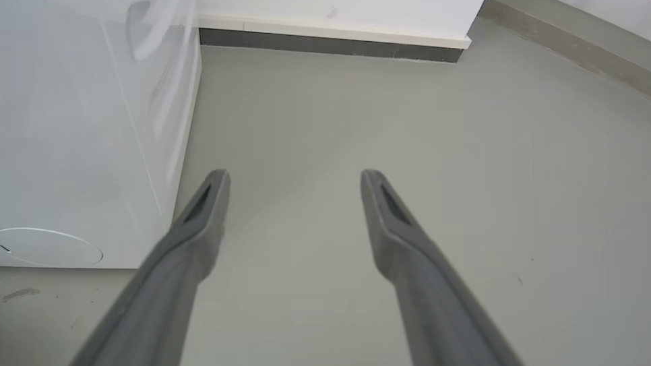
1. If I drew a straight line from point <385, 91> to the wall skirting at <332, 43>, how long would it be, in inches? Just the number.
7.6
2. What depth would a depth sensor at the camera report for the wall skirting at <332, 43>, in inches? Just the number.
33.5
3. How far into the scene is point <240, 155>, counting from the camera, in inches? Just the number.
24.0
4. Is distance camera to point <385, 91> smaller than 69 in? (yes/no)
Yes.
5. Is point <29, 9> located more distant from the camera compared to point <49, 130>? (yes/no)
No.
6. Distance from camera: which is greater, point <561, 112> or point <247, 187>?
point <561, 112>
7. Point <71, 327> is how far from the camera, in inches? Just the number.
15.2
